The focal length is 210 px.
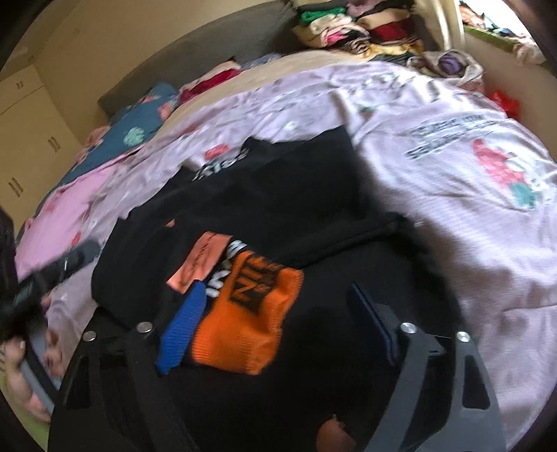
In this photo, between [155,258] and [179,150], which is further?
[179,150]

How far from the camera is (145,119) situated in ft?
2.853

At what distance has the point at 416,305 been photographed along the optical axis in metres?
0.108

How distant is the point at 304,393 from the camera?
3.94 inches

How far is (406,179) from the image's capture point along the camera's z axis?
177mm

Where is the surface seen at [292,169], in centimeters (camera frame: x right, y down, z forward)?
(1.7, -6.5, 22.8)

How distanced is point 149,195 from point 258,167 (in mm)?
251

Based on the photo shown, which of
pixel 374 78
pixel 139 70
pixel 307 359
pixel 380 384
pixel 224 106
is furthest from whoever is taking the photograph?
pixel 139 70

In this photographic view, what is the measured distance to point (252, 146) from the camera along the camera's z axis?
11.70 inches

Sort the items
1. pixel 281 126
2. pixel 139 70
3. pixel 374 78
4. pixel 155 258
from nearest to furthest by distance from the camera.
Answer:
pixel 155 258
pixel 281 126
pixel 374 78
pixel 139 70

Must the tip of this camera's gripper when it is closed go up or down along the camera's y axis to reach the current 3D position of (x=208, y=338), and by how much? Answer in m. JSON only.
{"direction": "down", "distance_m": 0.034}

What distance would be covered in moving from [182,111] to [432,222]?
131.3 cm

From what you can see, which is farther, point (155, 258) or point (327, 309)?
point (155, 258)

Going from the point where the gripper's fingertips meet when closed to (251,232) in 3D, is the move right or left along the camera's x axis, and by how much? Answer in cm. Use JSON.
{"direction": "left", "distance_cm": 2.5}

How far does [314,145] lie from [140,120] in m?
1.078

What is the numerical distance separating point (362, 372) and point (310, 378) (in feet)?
0.103

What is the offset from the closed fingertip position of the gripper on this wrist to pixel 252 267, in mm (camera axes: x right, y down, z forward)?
(-19, -8, 22)

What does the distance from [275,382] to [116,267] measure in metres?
0.251

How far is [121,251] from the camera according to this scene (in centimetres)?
25.4

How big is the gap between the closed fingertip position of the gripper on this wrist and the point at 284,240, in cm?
5.8

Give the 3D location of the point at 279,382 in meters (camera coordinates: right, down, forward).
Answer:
(0.001, 0.097, 0.108)

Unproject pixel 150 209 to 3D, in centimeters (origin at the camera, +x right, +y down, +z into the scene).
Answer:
(-20.1, -3.0, 29.7)

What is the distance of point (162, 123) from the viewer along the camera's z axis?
1020 millimetres

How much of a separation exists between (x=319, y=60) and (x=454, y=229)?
101.0 centimetres

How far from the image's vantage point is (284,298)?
0.428 feet

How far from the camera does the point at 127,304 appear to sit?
0.618ft

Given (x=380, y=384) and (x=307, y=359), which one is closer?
(x=380, y=384)
